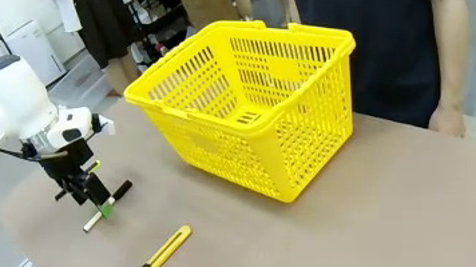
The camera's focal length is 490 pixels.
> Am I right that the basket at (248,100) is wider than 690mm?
Nope.
